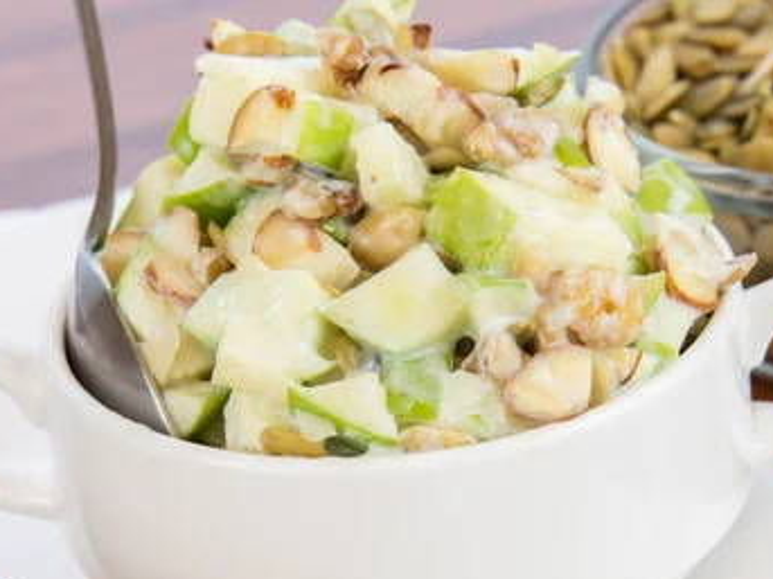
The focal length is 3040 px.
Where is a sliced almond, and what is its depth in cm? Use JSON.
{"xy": [553, 386], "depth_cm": 49.2}
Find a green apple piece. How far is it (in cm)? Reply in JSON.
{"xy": [244, 84], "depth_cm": 50.9}
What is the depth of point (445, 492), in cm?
49.3
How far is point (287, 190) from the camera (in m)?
0.508
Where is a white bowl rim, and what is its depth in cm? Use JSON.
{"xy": [413, 460], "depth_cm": 49.0}
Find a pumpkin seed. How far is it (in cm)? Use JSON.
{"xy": [769, 156], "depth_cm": 62.5}
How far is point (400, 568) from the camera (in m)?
0.502
